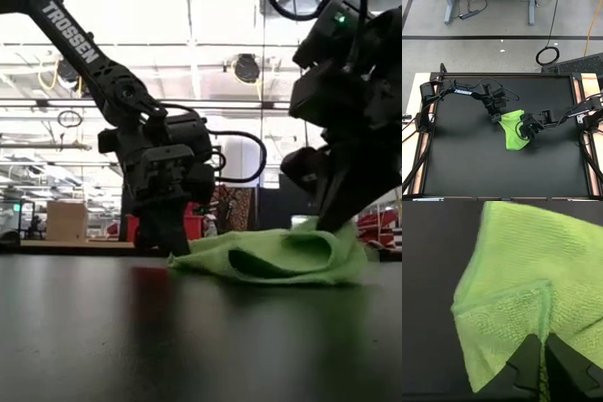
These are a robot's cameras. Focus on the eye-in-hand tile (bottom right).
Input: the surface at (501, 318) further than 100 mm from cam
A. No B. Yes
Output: B.
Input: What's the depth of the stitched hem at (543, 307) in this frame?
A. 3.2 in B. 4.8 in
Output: B.
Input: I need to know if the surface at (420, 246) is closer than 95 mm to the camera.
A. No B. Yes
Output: A.
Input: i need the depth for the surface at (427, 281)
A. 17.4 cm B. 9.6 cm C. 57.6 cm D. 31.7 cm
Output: A.
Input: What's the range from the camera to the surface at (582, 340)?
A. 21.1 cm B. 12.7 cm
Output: B.
